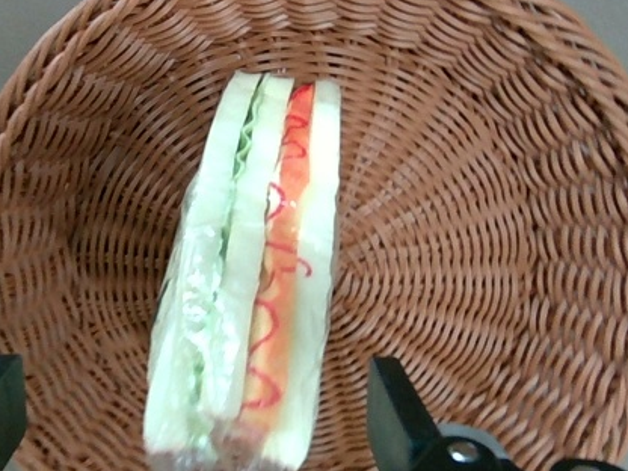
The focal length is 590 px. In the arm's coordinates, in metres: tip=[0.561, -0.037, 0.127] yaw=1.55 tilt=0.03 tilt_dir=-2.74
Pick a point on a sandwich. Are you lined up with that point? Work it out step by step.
Sandwich: at (248, 293)
Where the gripper would land: (203, 347)
Error right in the picture ~ 0.014 m
Error up in the picture ~ 0.012 m
Picture right, in the arm's axes = (cos(yaw), sin(yaw)) = (cos(1.55), sin(1.55)) = (0.021, 1.000)
Picture up, in the arm's axes = (-sin(yaw), cos(yaw)) = (-1.000, 0.021)
Move = error right * picture right + error up * picture up = 0.014 * (0.021, 1.000) + 0.012 * (-1.000, 0.021) = (-0.012, 0.014) m
Goal = tip + move = (0.561, -0.037) + (-0.012, 0.014) = (0.549, -0.023) m
Distance to move = sqrt((-0.012)**2 + 0.014**2) = 0.018 m
Lined up (within 0.02 m)? 0.018 < 0.02, so yes
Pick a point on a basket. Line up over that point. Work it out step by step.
Basket: at (512, 109)
Where the gripper would land: (203, 347)
Error right in the picture ~ 0.130 m
Error up in the picture ~ 0.067 m
Picture right, in the arm's axes = (cos(yaw), sin(yaw)) = (cos(1.55), sin(1.55)) = (0.021, 1.000)
Picture up, in the arm's axes = (-sin(yaw), cos(yaw)) = (-1.000, 0.021)
Move = error right * picture right + error up * picture up = 0.130 * (0.021, 1.000) + 0.067 * (-1.000, 0.021) = (-0.064, 0.131) m
Goal = tip + move = (0.561, -0.037) + (-0.064, 0.131) = (0.497, 0.094) m
Distance to move = sqrt((-0.064)**2 + 0.131**2) = 0.146 m
Lined up already (within 0.02 m)? 0.146 >= 0.02, so no
